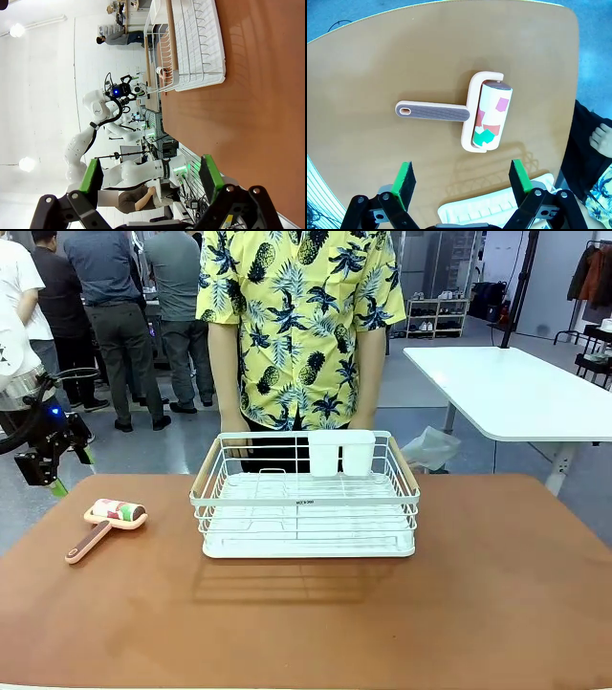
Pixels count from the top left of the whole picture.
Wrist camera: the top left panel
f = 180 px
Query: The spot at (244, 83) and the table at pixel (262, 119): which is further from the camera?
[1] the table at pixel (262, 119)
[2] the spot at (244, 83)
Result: [2] the spot at (244, 83)
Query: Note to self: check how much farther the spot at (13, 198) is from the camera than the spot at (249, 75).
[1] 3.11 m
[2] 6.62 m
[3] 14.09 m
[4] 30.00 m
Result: [1] 3.11 m
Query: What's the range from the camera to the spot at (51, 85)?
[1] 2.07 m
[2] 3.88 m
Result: [2] 3.88 m
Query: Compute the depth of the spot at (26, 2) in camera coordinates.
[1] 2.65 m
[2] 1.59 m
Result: [1] 2.65 m
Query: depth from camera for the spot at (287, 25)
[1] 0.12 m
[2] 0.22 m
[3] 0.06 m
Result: [2] 0.22 m
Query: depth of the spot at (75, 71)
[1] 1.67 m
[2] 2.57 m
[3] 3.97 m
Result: [3] 3.97 m
